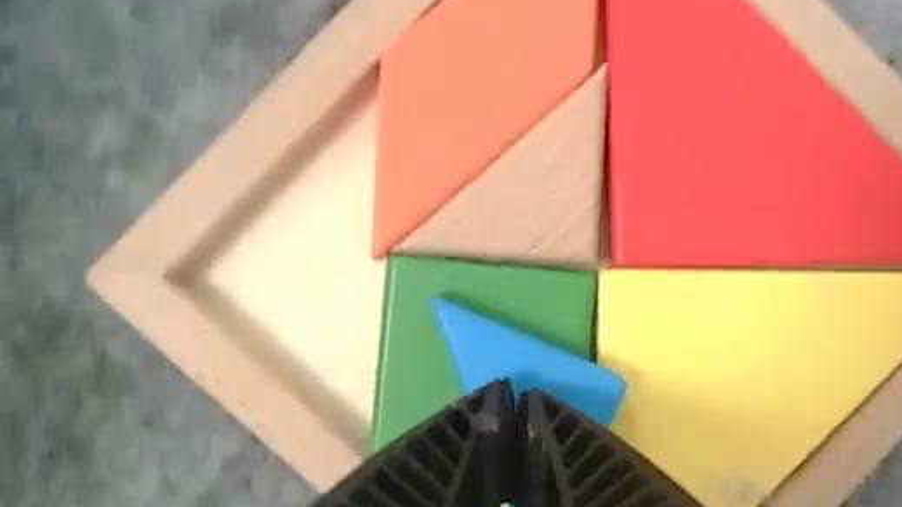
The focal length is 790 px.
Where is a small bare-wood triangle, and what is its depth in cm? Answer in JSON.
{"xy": [541, 200], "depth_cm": 13.3}
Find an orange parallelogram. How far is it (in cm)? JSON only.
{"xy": [494, 66], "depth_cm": 13.2}
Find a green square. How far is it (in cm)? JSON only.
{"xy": [417, 346], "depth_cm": 13.2}
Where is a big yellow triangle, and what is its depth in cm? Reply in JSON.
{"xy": [749, 362], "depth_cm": 13.7}
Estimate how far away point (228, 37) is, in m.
0.138
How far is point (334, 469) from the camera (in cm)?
13.3
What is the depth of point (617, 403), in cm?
13.2
